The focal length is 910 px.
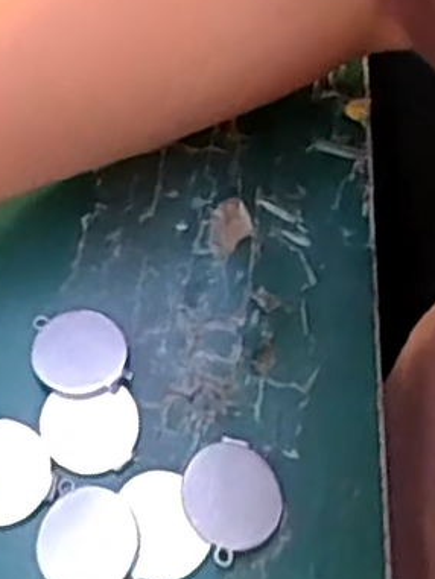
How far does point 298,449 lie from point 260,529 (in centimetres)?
2.7

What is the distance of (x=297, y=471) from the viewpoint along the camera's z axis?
0.282 metres

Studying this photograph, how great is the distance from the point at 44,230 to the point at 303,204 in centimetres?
9.0

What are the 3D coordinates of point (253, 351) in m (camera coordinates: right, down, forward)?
(0.011, 0.019, 0.294)

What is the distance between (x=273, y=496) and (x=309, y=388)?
0.036m

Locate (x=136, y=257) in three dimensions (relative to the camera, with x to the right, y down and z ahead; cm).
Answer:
(-2.7, -1.1, 30.4)

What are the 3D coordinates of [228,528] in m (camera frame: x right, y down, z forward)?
(0.002, 0.067, 0.269)

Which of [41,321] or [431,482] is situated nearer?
[41,321]

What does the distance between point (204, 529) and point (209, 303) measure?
0.231 feet

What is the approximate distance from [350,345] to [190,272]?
0.182 ft

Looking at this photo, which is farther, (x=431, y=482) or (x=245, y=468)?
(x=431, y=482)

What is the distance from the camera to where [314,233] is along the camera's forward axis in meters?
0.312

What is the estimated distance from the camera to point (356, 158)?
32.3cm

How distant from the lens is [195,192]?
312 millimetres

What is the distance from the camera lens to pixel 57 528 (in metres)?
0.266

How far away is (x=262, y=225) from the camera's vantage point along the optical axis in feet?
1.020

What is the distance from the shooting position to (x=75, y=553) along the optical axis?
26.4 centimetres

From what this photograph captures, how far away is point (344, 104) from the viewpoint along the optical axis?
332 mm

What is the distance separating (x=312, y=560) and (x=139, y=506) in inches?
2.03

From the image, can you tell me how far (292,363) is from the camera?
0.966 ft

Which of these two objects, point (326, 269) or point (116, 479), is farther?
point (326, 269)
